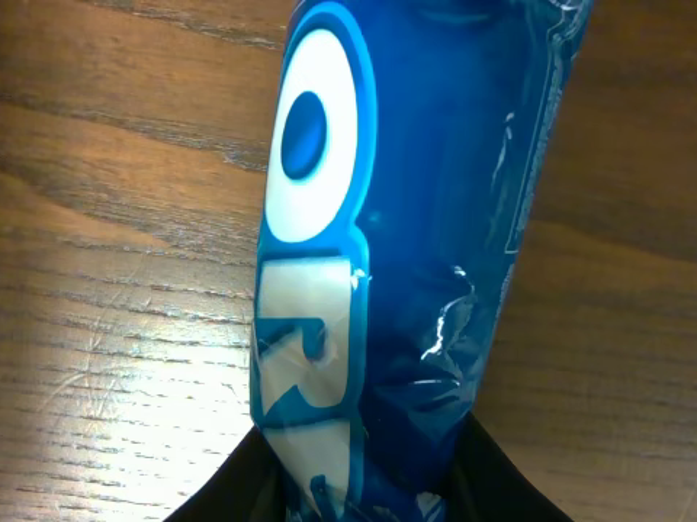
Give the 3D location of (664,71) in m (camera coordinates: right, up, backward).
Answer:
(0.067, 0.040, -0.097)

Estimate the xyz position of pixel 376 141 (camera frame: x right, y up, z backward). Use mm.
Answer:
(4, 15, -61)

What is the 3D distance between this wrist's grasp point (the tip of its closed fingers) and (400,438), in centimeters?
3.2

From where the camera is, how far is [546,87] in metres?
0.06

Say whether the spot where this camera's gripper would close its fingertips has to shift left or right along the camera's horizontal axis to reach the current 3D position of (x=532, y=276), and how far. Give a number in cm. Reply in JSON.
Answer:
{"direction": "right", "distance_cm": 3.9}

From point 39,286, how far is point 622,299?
131mm

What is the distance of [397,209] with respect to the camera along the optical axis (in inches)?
2.39

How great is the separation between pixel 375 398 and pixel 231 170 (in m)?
0.06

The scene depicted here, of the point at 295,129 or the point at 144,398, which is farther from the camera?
the point at 144,398

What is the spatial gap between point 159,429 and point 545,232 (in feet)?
0.32

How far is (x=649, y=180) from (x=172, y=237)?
105 mm

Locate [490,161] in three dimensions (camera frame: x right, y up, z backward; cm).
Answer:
(1.8, 1.3, -6.1)

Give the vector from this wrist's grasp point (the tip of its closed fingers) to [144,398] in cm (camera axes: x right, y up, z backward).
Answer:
(-4.9, 0.3, -1.5)

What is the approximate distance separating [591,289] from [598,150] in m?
0.03

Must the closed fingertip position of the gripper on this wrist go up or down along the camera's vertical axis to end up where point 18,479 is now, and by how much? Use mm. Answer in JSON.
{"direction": "down", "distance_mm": 17}

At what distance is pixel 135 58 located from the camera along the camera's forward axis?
0.10m

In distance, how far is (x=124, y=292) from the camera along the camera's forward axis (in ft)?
0.35

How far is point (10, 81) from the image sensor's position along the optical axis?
0.341 feet

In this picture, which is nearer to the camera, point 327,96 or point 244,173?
point 327,96

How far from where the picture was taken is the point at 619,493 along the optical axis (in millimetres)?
107

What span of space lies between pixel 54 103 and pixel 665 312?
14.3 centimetres

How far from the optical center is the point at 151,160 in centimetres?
10.4

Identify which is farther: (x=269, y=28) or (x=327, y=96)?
(x=269, y=28)

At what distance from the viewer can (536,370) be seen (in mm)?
105

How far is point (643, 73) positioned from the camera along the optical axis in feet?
0.32
